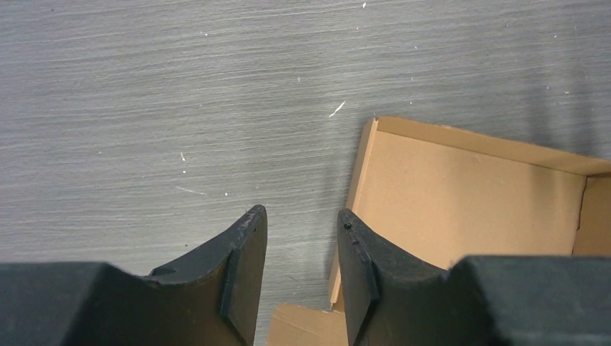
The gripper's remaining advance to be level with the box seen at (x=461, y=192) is 5.0 inches.
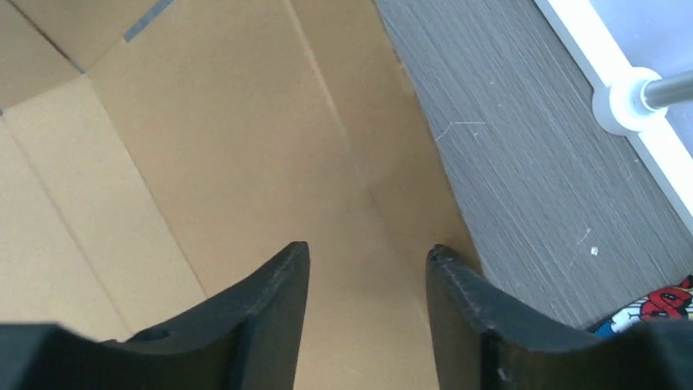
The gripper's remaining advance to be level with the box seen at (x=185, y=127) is 4.2 inches.
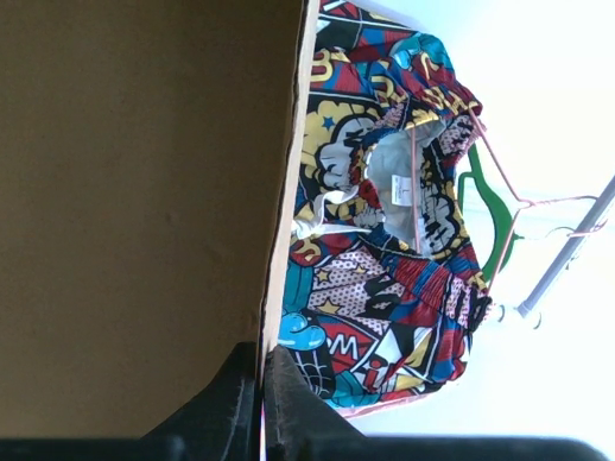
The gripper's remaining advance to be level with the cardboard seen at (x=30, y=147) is 2.8 inches.
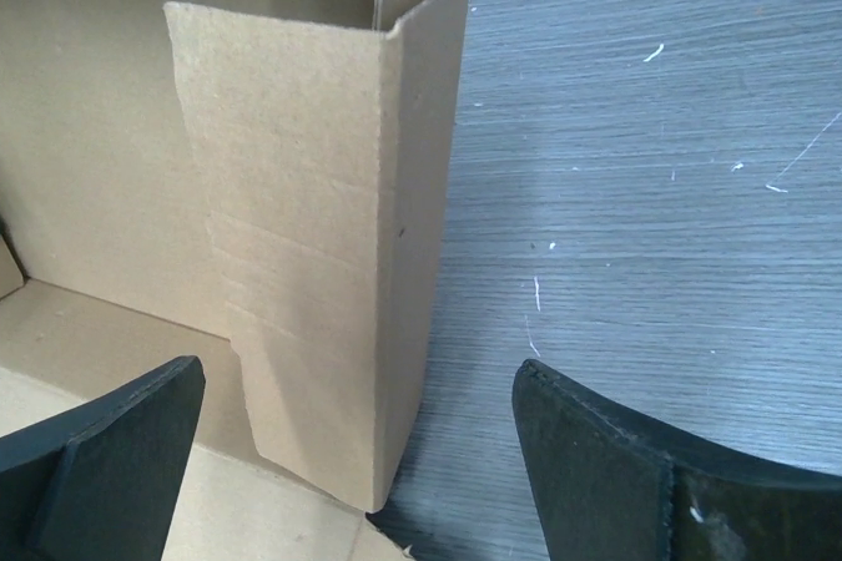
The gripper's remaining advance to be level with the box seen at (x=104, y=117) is 4.7 inches.
